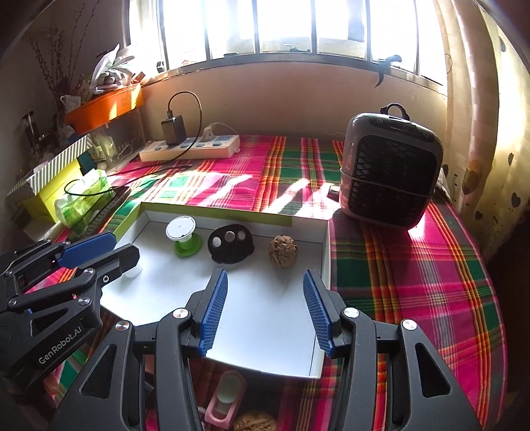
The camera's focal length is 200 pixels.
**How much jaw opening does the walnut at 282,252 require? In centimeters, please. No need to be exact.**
3 centimeters

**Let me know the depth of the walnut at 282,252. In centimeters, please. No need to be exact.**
18 centimeters

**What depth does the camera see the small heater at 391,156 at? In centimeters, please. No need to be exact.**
17 centimeters

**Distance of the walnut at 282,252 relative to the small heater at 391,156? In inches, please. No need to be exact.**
6 inches

